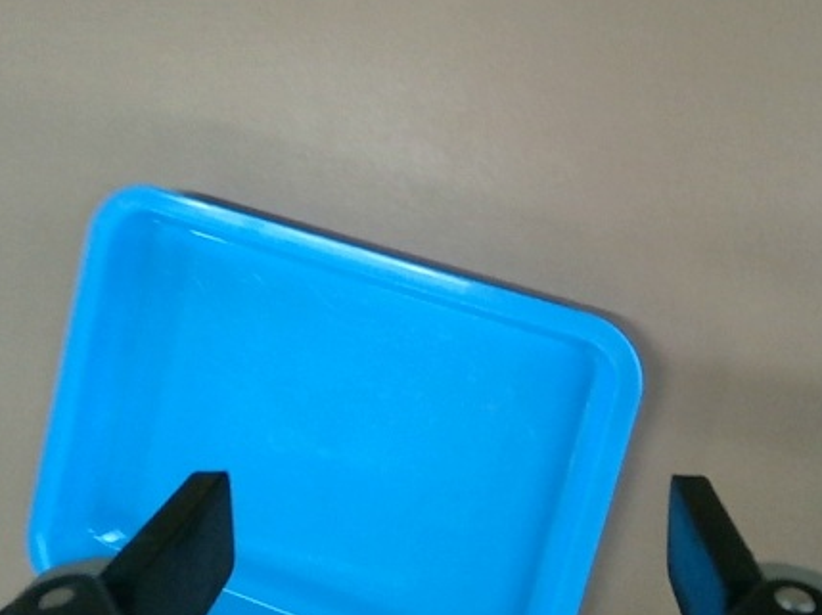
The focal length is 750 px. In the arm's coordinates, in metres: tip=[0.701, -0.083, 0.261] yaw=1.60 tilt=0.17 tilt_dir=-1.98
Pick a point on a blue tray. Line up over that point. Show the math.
Blue tray: pixel (416, 424)
Going straight down, the gripper lands at: (550, 338)
Error right in the image ≈ -0.080 m
Error up in the image ≈ -0.053 m
Image right, in the arm's axes = (cos(yaw), sin(yaw)) = (cos(1.60), sin(1.60)) = (-0.029, 1.000)
Image up, in the arm's axes = (-sin(yaw), cos(yaw)) = (-1.000, -0.029)
Move = error right × image right + error up × image up = -0.080 × (-0.029, 1.000) + (-0.053) × (-1.000, -0.029) = (0.055, -0.078) m
Goal = tip + move = (0.701, -0.083) + (0.055, -0.078) = (0.756, -0.161) m
Distance to move = √(0.055² + (-0.078)²) = 0.095 m
Lined up before moving (within 0.02 m)? 0.095 ≥ 0.02, so no
